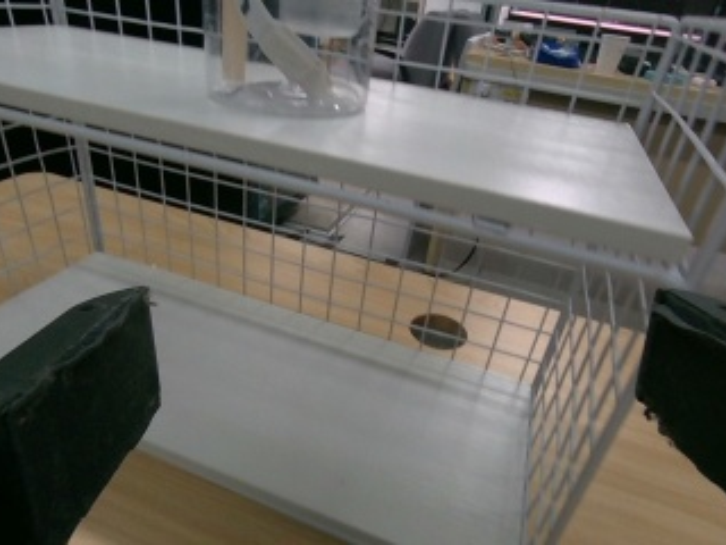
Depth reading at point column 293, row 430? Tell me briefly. It's about 0.307 metres away.
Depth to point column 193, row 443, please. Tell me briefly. Somewhere near 0.291 metres.
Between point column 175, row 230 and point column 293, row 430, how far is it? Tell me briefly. The distance is about 0.326 metres.
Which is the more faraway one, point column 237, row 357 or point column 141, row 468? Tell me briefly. The farther one is point column 237, row 357.
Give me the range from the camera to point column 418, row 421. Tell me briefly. I'd estimate 0.323 metres.
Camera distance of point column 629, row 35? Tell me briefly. Its depth is about 1.566 metres.
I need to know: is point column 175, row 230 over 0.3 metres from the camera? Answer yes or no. yes
